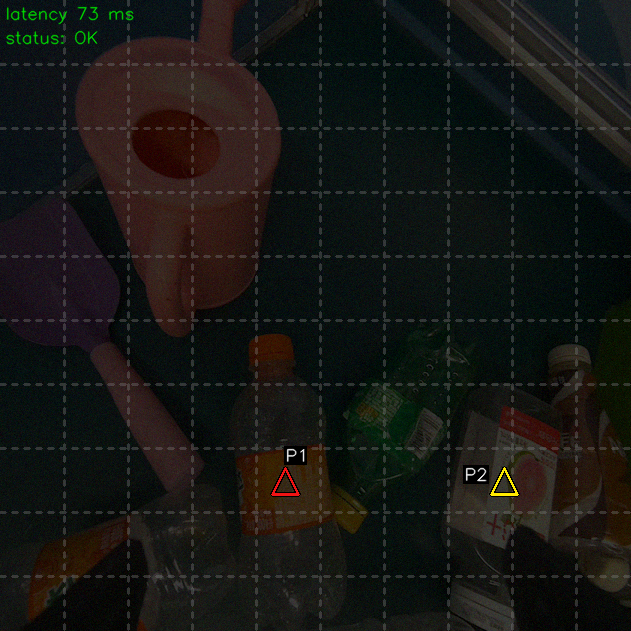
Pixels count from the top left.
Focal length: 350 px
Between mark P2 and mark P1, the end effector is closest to mark P1.
